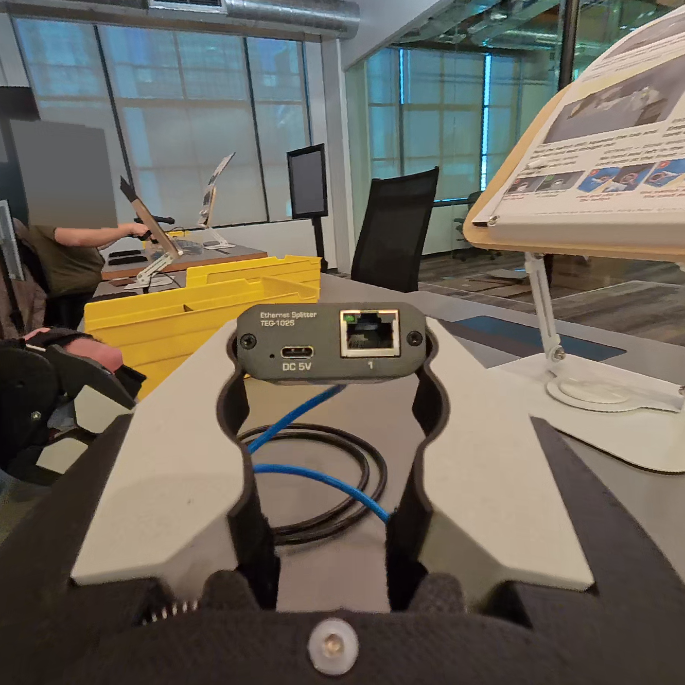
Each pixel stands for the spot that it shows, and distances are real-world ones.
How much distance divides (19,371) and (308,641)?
295 mm

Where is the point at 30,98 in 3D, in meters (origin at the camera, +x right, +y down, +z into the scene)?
(-2.208, -1.713, 2.969)

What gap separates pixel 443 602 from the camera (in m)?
0.056

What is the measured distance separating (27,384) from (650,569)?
1.055 feet

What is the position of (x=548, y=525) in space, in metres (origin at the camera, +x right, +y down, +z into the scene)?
(0.034, 0.030, 0.068)

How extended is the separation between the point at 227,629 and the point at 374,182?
6.116ft

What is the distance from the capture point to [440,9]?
378.6 cm

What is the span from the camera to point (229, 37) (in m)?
4.850

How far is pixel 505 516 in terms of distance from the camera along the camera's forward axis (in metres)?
0.069

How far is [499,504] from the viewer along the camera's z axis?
0.071m

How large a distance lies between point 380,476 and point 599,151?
36.5cm

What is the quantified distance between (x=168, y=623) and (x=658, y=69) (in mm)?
560

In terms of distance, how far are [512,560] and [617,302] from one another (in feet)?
12.938

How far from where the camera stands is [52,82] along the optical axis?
4235 mm

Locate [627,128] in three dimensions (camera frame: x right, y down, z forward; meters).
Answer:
(0.261, -0.193, 0.398)

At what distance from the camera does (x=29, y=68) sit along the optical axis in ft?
13.543

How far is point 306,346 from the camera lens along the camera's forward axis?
11.4 cm

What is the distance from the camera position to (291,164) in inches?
82.66
